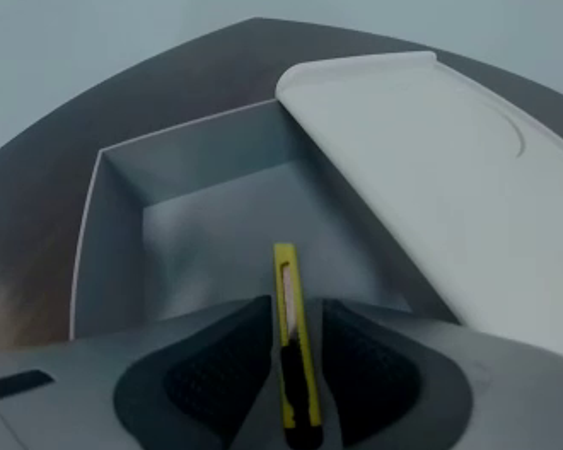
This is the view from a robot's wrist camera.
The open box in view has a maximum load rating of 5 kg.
Compute the depth of the spot at pixel (319,34) in camera coordinates. No need to be exact.
In camera coordinates, the spot at pixel (319,34) has a depth of 47cm.
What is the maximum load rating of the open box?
The maximum load rating of the open box is 5 kg.
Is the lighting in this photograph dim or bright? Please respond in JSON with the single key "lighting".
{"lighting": "dim"}
How far from the camera would you say the open grey rectangular box at (113,225) is? No need to be exact.
The camera is separated from the open grey rectangular box at (113,225) by 14cm.
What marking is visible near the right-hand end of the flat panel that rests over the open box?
A curved, arc-shaped line is visible near that end of the panel.
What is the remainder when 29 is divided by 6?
The remainder is five.
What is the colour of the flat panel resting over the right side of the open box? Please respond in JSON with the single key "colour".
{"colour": "white"}
